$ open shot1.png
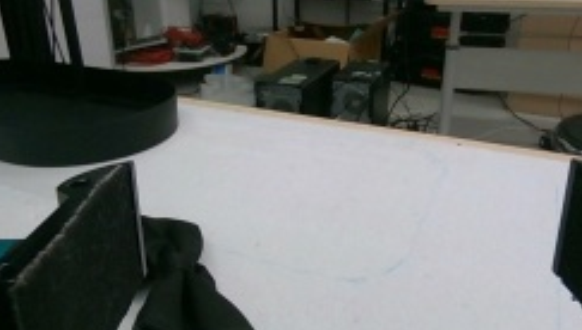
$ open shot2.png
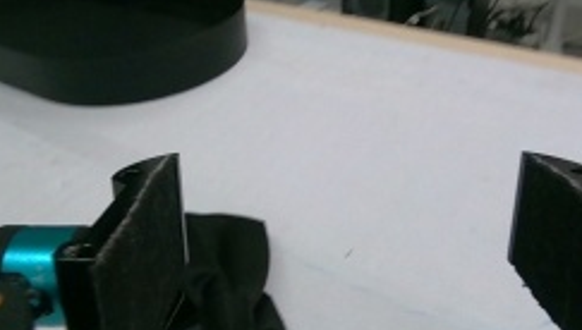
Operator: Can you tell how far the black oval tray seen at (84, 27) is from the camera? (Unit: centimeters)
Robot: The estimated depth of the black oval tray seen at (84, 27) from the camera is 40.3 cm.
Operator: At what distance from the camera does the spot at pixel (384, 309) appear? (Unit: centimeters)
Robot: From the lens, the spot at pixel (384, 309) is about 17.3 cm away.
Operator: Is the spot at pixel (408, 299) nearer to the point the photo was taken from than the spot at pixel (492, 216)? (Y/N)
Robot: Y
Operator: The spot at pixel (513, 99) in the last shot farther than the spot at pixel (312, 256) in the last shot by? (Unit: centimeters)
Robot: With the spot at pixel (312, 256) in the last shot set to zero depth, the spot at pixel (513, 99) in the last shot sits at 8.6 cm.
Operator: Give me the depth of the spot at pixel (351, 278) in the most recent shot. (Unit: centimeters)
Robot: Looking through the camera, the spot at pixel (351, 278) in the most recent shot is about 18.5 cm away.
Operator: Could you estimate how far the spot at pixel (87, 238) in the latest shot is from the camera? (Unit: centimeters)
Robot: The depth at the spot at pixel (87, 238) in the latest shot is 7.3 cm.
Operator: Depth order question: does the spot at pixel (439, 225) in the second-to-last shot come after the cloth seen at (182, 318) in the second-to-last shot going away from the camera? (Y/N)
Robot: Y
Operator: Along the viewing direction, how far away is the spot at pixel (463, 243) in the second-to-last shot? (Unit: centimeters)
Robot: Measured from the camera, the spot at pixel (463, 243) in the second-to-last shot is 27.9 cm away.
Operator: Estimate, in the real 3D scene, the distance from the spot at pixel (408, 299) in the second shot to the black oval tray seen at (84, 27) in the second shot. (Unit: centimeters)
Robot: The spot at pixel (408, 299) in the second shot and the black oval tray seen at (84, 27) in the second shot sit about 33.8 cm from each other.
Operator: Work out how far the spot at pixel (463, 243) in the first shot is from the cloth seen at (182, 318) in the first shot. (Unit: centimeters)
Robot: Straight-line distance, the spot at pixel (463, 243) in the first shot to the cloth seen at (182, 318) in the first shot: 15.7 cm.
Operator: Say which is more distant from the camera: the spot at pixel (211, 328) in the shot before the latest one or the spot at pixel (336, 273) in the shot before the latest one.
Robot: Between the spot at pixel (211, 328) in the shot before the latest one and the spot at pixel (336, 273) in the shot before the latest one, the more distant from the lens is the spot at pixel (336, 273) in the shot before the latest one.
